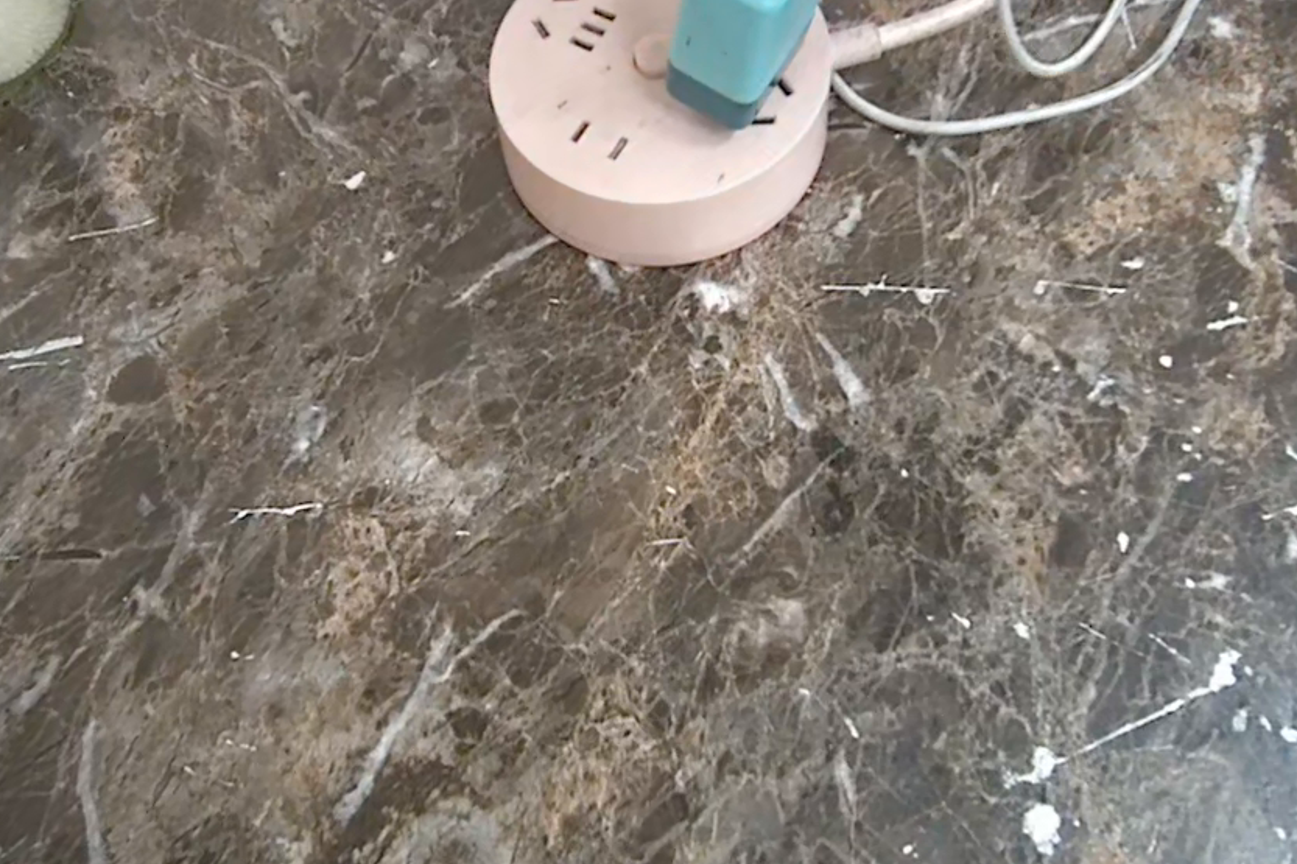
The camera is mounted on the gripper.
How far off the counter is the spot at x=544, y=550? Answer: Approximately 0.0 cm
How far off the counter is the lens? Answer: Approximately 25.7 cm
